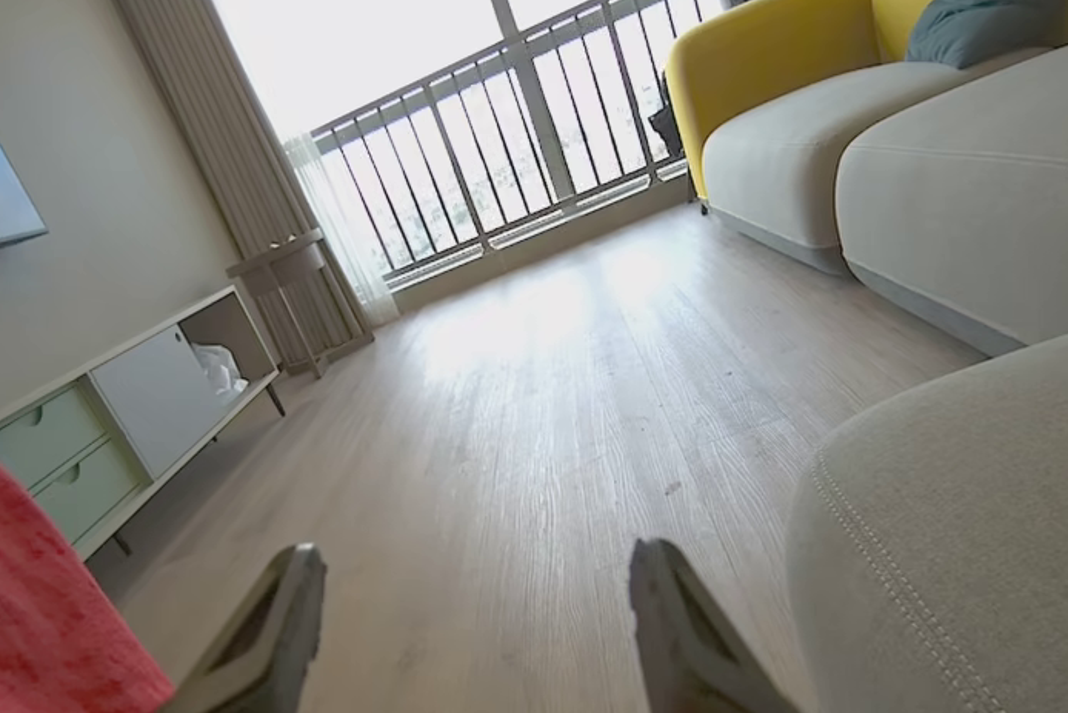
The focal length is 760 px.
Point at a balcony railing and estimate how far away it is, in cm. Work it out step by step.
Position in the image: (494, 143)
Edge pixels: (502, 40), (578, 209)
Size in the image = √((578 − 502)² + (209 − 40)²) = 185 px
Actual size ≈ 79.0 cm
Distance = focal length × actual size / size in the image = 760 × 79.0 / 185 = 324.5 cm
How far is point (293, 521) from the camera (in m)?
1.73
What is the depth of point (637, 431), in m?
1.41
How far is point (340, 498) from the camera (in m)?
1.74
